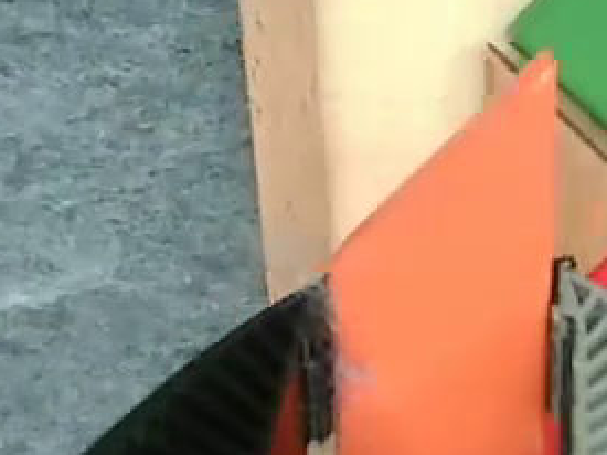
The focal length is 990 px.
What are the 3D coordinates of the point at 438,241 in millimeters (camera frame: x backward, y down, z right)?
(-122, 2, 17)

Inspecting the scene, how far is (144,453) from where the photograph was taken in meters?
0.100

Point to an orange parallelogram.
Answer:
[446, 409]

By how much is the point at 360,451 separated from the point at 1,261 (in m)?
0.069

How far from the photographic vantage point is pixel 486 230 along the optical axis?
12.1 cm

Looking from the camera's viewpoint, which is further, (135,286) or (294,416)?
(135,286)

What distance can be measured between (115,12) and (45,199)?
3.3cm

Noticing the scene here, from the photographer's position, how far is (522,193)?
11.9 cm

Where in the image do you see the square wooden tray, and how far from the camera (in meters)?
[261,34], 0.137 meters

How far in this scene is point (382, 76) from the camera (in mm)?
144

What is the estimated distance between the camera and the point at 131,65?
15.0 cm

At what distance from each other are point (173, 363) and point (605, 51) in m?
0.088

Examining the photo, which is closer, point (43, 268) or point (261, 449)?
point (261, 449)

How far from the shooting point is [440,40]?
0.141 metres

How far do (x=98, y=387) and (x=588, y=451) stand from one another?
101 millimetres

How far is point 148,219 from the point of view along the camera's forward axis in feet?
0.526

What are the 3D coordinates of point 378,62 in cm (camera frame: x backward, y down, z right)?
(-14.3, -2.4, 1.1)

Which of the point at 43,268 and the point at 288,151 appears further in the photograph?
the point at 43,268

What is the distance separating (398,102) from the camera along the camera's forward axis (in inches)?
5.73
